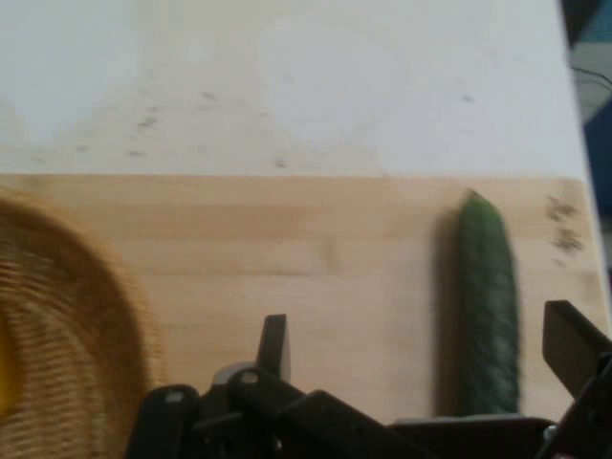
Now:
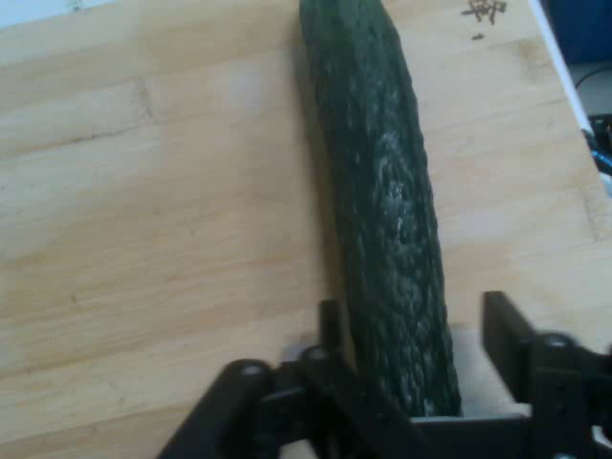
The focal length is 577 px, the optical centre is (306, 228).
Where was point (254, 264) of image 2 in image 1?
[391, 391]
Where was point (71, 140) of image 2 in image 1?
[275, 273]
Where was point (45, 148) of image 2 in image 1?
[257, 275]
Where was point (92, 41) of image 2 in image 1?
[296, 203]
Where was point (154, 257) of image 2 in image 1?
[324, 371]
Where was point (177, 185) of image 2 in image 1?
[344, 321]
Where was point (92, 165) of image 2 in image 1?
[288, 295]
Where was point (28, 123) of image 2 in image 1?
[246, 254]
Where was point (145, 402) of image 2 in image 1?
out of view
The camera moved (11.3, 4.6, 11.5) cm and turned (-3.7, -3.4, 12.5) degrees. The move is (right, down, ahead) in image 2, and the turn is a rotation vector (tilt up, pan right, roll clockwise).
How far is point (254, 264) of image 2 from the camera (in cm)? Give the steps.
In image 1: (391, 391)
Lens distortion: small
With the camera's turn undone = (391, 391) rotated by (3.7, 3.4, -12.5) degrees = (454, 328)
Shift in x = 454 − 254 = 200 px
Pixels from centre = 454 − 306 = 148 px
Depth = (focal length × move right − pixels from centre × move ahead) ÷ shift = (577 × 11.3 − 148 × 11.5) ÷ 200 = (6520.1 − 1702) ÷ 200 = 4818.1 ÷ 200 = 24.1 cm
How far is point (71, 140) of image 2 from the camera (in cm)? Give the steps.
In image 1: (275, 273)
Lens distortion: small
With the camera's turn undone = (275, 273) rotated by (3.7, 3.4, -12.5) degrees = (315, 238)
Shift in x = 315 − 71 = 244 px
Pixels from centre = 315 − 306 = 9 px
Depth = (focal length × move right − pixels from centre × move ahead) ÷ shift = (577 × 11.3 − 9 × 11.5) ÷ 244 = (6520.1 − 103.5) ÷ 244 = 6416.6 ÷ 244 = 26.3 cm
